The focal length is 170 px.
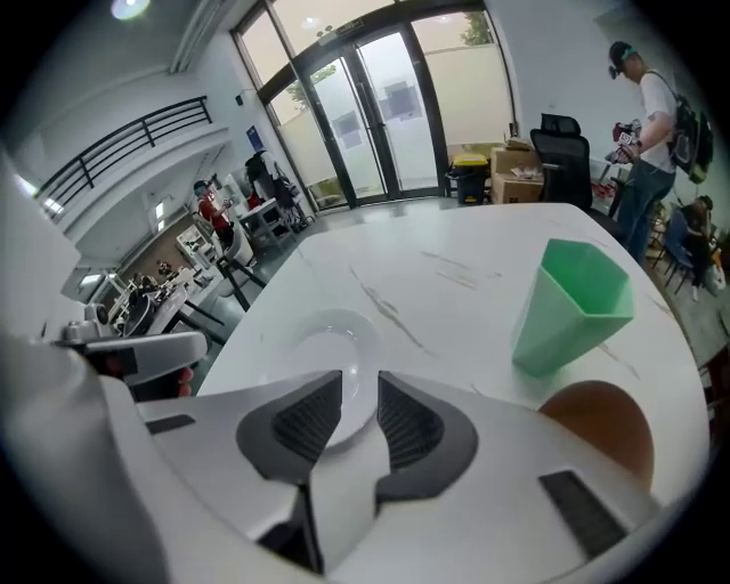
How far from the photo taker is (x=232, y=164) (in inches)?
110.34

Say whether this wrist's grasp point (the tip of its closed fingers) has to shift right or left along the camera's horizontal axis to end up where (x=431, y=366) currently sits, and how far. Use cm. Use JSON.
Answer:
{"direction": "right", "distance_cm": 7.0}

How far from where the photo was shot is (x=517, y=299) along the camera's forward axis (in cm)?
15.1

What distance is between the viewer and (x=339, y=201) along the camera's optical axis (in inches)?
120.57

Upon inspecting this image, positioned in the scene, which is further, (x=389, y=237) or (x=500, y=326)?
(x=389, y=237)

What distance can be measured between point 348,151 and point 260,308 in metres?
2.932

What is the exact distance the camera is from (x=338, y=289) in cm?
26.4

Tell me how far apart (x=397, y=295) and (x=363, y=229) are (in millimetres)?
230

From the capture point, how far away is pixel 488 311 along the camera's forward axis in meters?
0.156

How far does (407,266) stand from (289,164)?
3.589 meters

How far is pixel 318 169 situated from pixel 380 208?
136.4cm

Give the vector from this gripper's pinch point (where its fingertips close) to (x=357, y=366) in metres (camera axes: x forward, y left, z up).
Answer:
(0.058, -0.002, -0.027)

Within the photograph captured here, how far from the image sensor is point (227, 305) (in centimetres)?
207.0

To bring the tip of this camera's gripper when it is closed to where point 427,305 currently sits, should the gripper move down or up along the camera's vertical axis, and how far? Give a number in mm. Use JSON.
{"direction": "up", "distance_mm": 33}

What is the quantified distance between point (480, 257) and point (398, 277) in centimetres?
12.1

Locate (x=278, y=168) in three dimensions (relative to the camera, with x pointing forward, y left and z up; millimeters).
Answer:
(2371, 1392, 1997)

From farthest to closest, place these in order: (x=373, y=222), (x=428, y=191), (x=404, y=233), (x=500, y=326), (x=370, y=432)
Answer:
(x=428, y=191), (x=373, y=222), (x=404, y=233), (x=500, y=326), (x=370, y=432)

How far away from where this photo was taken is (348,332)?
19.9 centimetres

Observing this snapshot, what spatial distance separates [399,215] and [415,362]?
7.733 feet

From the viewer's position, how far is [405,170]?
2.198 meters

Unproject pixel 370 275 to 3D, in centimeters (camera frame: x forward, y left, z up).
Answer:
(26.1, -1.2, 1.9)

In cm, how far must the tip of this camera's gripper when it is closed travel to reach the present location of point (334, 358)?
8.0

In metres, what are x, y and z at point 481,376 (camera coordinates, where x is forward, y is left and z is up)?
(0.118, -0.101, -0.075)

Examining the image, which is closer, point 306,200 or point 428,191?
point 428,191

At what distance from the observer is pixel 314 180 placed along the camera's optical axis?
113.63 inches

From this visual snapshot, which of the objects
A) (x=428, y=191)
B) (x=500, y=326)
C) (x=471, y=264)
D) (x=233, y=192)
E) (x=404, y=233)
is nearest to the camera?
(x=500, y=326)
